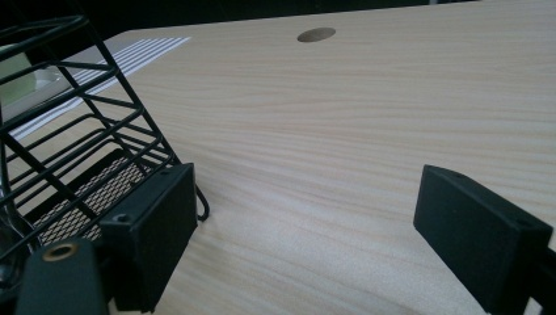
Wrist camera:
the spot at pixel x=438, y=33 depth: 28.7cm
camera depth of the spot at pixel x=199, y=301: 13.3cm
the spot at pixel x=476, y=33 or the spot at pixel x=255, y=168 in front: the spot at pixel x=255, y=168
